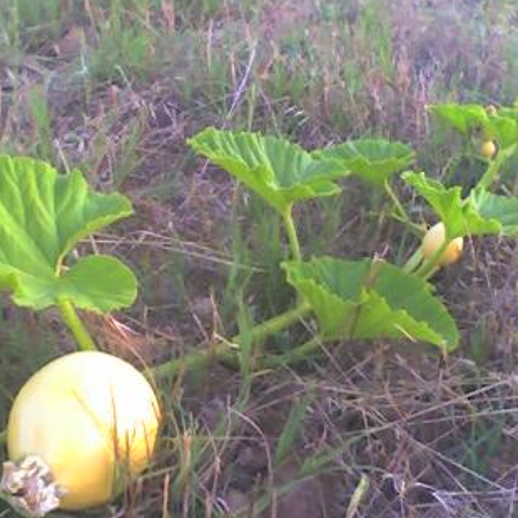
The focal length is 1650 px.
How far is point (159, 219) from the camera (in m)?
2.136
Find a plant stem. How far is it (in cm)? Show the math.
Pixel: (229, 345)
Endpoints: (149, 376), (309, 309)
Apparent size = sqrt((309 - 149)^2 + (376 - 309)^2) = 173 px
Actual size ≈ 19.5 cm
Depth = focal length * actual size / apparent size = 1650 * 19.5 / 173 = 186.0 cm
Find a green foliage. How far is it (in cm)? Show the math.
Pixel: (371, 301)
Endpoints: (286, 274), (457, 330)
Apparent size = sqrt((457 - 286)^2 + (330 - 274)^2) = 180 px
Actual size ≈ 19.6 cm
Depth = focal length * actual size / apparent size = 1650 * 19.6 / 180 = 179.7 cm
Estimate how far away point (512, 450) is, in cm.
185.1
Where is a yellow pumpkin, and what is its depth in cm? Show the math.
Pixel: (84, 426)
Endpoints: (25, 503), (131, 365)
Apparent size = sqrt((131 - 25)^2 + (503 - 365)^2) = 174 px
Actual size ≈ 17.6 cm
Depth = focal length * actual size / apparent size = 1650 * 17.6 / 174 = 166.9 cm
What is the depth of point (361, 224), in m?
2.128
